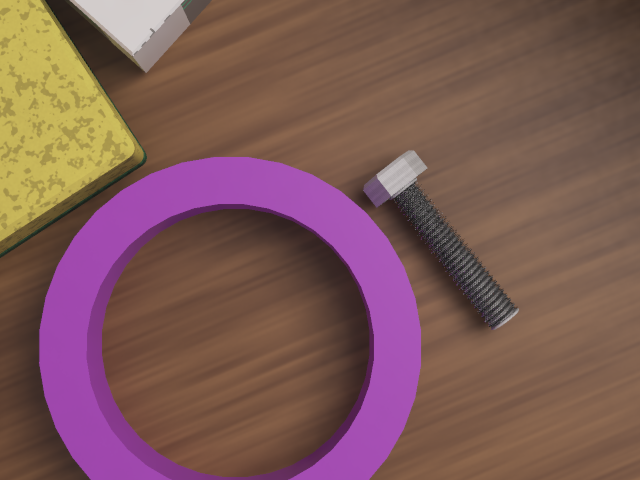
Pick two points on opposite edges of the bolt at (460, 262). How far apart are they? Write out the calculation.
Actual size ≈ 5.4 cm
Endpoints: (386, 167), (506, 321)
Size in pixels = √((506 - 386)² + (321 - 167)²) = 195 px
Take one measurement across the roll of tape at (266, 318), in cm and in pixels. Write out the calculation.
Actual size ≈ 9.9 cm
Endpoints: (42, 318), (418, 318)
Size in pixels = 418 - 42 = 376 px
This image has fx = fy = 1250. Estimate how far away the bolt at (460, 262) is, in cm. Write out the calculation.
Depth = focal length × actual size / size in pixels = 1250 × 5.4 / 195 = 34.6 cm
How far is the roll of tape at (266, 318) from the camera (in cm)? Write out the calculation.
Depth = focal length × actual size / size in pixels = 1250 × 9.9 / 376 = 32.9 cm
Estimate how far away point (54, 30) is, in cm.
32.9
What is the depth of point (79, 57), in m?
0.338
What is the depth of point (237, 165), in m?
0.331
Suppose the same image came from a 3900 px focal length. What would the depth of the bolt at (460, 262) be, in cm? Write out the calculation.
Depth = focal length × actual size / size in pixels = 3900 × 5.4 / 195 = 108.0 cm
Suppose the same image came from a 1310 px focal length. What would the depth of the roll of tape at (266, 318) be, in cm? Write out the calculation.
Depth = focal length × actual size / size in pixels = 1310 × 9.9 / 376 = 34.5 cm
